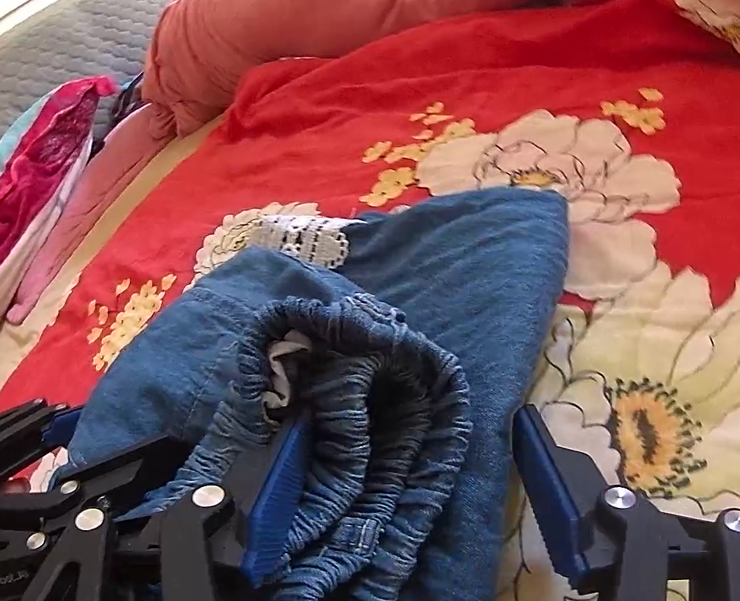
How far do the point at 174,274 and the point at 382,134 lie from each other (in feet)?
0.65

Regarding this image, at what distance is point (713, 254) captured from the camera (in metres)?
0.13

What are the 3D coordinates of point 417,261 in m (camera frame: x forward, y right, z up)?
(0.166, 0.019, 0.015)

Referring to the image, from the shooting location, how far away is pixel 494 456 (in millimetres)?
100

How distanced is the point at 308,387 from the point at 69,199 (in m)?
0.84

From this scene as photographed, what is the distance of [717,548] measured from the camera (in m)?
0.05

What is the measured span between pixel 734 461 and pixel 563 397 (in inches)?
2.47

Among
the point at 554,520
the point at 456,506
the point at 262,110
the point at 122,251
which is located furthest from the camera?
the point at 262,110

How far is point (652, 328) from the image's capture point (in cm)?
12.8

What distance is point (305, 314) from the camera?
10.2 centimetres

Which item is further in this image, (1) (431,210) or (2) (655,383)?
(1) (431,210)

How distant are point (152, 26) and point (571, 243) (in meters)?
1.46

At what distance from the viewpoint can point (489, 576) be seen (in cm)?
8.6

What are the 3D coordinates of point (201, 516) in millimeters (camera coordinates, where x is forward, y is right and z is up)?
(68, -33, -40)

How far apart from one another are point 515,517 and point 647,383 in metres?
0.06

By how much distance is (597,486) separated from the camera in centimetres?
7.2

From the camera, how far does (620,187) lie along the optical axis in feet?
0.58

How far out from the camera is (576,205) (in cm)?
18.3

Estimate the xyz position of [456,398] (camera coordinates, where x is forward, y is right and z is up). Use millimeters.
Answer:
(102, 21, -24)

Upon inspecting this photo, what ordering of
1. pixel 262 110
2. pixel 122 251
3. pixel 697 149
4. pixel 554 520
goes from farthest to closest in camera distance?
1. pixel 262 110
2. pixel 122 251
3. pixel 697 149
4. pixel 554 520

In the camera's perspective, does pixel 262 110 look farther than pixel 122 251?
Yes

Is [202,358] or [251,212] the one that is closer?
[202,358]

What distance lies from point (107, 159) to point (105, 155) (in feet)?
0.06
